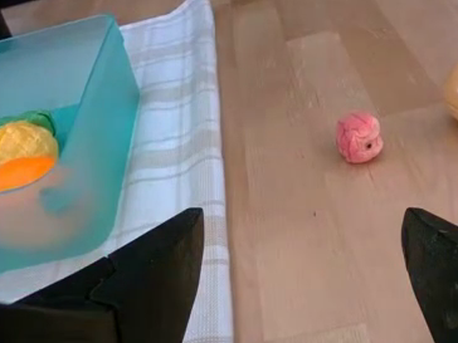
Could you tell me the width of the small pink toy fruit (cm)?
~2.6 cm
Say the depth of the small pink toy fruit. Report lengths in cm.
~24.0 cm
